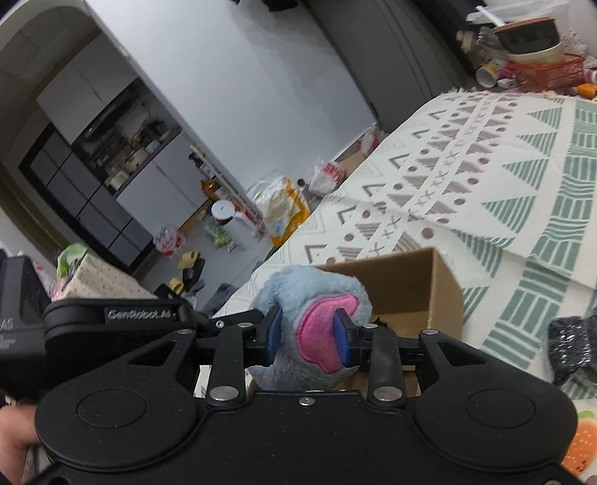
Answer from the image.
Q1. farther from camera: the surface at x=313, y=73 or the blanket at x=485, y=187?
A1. the surface at x=313, y=73

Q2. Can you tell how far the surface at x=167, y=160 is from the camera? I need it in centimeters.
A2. approx. 214.3 centimeters

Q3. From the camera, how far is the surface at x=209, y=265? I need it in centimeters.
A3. approx. 171.0 centimeters

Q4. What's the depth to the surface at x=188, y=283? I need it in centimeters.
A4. approx. 162.6 centimeters

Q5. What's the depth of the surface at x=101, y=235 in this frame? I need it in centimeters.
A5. approx. 241.9 centimeters

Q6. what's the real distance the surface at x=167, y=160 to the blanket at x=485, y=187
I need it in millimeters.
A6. approx. 2428 millimeters

